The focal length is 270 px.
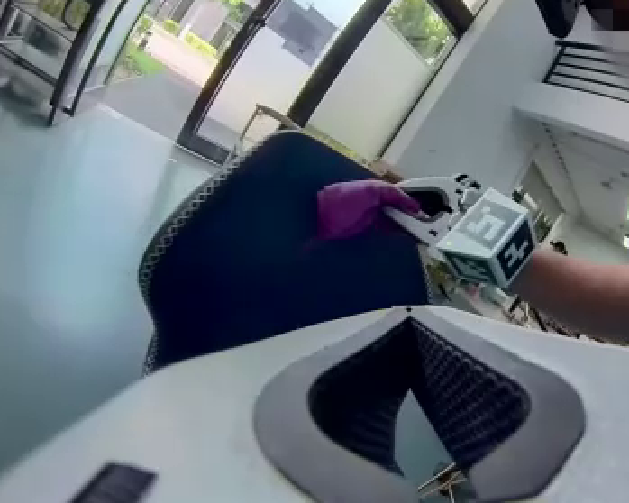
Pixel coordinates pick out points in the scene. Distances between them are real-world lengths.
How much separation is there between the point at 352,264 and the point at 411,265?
0.421 ft

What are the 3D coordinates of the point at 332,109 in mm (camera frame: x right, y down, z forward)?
(110, -1302, 2325)

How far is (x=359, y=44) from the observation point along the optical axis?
1.950 metres

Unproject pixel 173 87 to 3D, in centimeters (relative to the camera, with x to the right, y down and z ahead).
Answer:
(-121.7, -121.0, 196.3)

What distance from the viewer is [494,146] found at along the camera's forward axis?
2.791m

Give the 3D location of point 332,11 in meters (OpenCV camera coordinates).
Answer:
(0.009, -1.984, 1.772)

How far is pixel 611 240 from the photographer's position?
396.4cm

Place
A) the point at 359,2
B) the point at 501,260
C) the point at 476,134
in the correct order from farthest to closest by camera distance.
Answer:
the point at 476,134 → the point at 359,2 → the point at 501,260

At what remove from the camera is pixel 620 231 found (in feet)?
11.990

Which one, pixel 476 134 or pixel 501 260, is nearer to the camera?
pixel 501 260

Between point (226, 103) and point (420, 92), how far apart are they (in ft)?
6.416

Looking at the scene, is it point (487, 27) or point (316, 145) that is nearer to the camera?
point (316, 145)

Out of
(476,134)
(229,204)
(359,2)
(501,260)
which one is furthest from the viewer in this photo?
(476,134)

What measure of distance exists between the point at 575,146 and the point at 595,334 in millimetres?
4451

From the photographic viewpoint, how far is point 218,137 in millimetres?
2264

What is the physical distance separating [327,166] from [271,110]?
5.576 ft

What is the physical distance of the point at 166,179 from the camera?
1771 mm

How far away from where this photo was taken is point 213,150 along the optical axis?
2.300 metres

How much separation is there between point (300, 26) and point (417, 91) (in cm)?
139.5

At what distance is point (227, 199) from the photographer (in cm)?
32.3

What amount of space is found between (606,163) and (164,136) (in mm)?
5407

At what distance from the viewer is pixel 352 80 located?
7.177ft

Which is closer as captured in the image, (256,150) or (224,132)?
(256,150)
